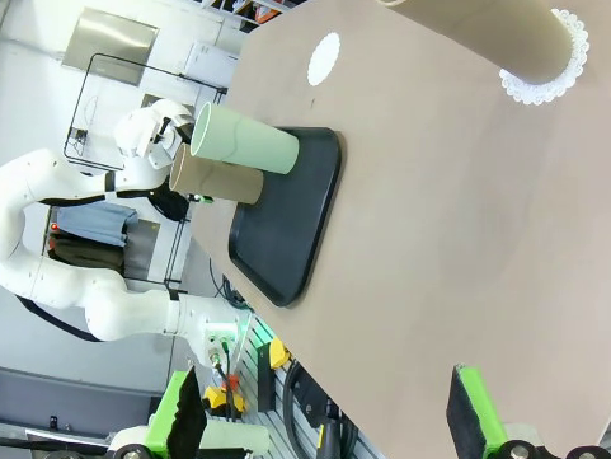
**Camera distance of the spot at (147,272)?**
4.50 metres

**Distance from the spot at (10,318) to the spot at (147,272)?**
1.56 metres

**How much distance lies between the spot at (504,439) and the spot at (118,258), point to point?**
4.45 metres

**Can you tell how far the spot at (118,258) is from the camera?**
4.14 metres

